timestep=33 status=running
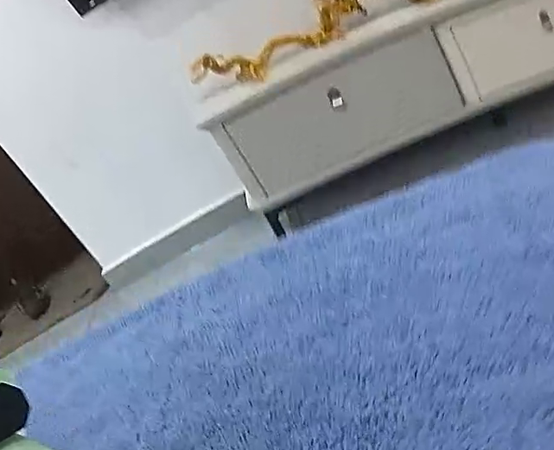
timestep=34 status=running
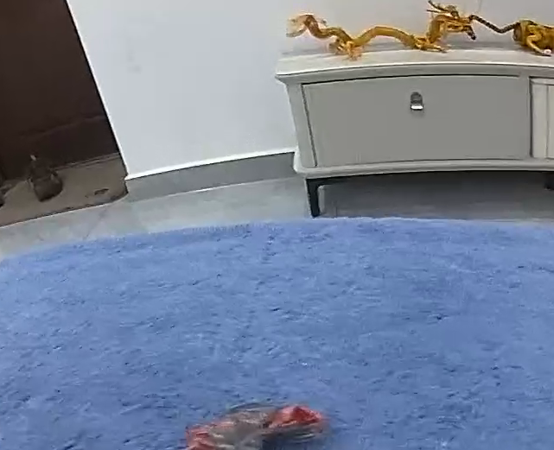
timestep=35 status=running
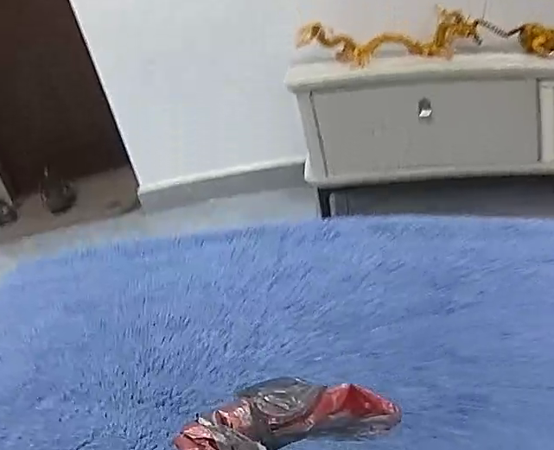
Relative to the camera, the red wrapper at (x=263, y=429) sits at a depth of 0.4 feet.
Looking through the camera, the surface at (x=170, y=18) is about 5.0 feet away.
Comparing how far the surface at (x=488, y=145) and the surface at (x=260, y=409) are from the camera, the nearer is the surface at (x=260, y=409).
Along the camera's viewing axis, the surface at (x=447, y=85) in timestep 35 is 4.2 feet out.
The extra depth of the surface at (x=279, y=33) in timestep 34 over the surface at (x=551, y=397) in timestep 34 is 4.2 feet.
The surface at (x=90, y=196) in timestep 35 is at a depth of 7.1 feet.
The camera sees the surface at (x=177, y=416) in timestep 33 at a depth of 0.9 feet.
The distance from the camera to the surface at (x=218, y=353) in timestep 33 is 1.0 feet.
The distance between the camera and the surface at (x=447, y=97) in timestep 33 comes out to 4.4 feet.
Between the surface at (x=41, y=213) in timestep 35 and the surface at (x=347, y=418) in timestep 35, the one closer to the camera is the surface at (x=347, y=418) in timestep 35.
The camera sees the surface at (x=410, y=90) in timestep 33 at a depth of 4.3 feet.
